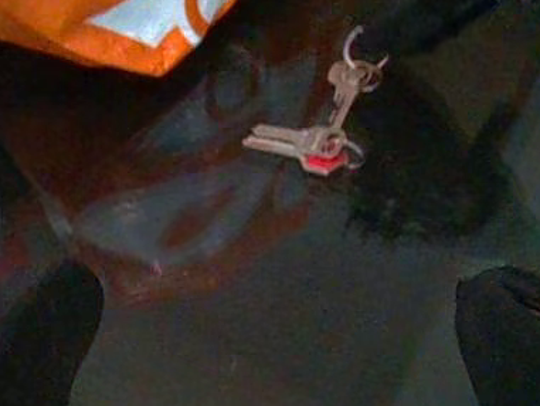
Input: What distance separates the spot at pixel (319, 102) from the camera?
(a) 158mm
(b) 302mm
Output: (b) 302mm
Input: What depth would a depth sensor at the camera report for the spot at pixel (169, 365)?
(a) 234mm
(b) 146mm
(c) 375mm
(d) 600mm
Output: (a) 234mm
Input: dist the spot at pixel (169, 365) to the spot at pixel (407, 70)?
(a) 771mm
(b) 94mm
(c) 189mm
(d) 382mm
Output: (c) 189mm
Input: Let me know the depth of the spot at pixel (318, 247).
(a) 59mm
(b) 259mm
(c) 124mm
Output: (b) 259mm
